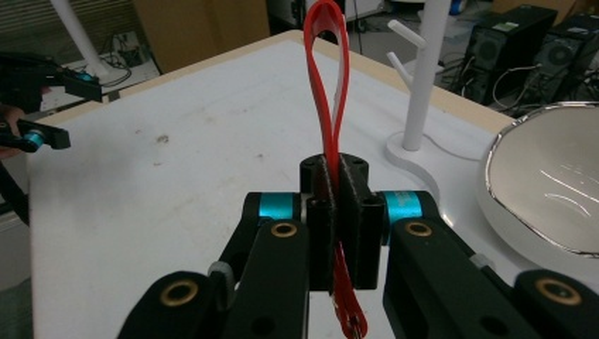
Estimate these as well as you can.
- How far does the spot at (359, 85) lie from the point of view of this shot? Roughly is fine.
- 50 cm.
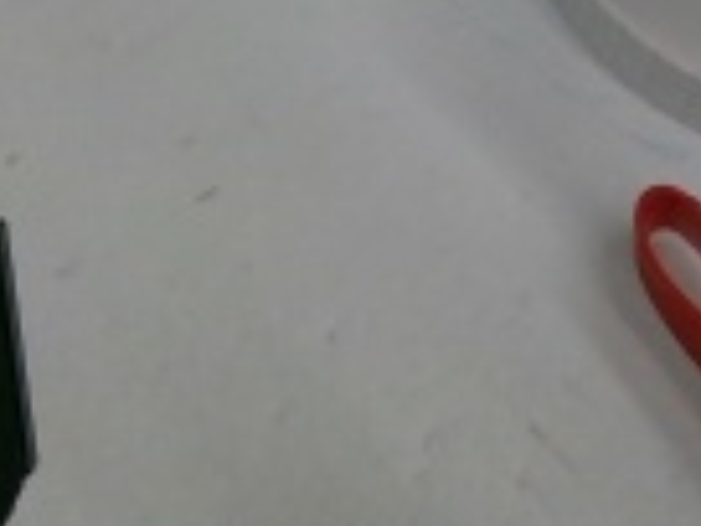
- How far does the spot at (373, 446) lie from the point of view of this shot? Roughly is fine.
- 21 cm.
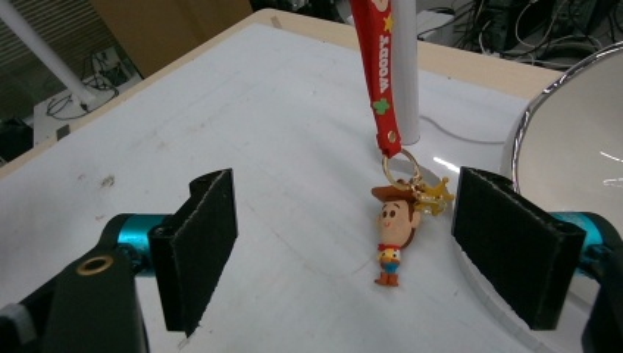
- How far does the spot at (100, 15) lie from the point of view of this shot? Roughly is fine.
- 156 cm.
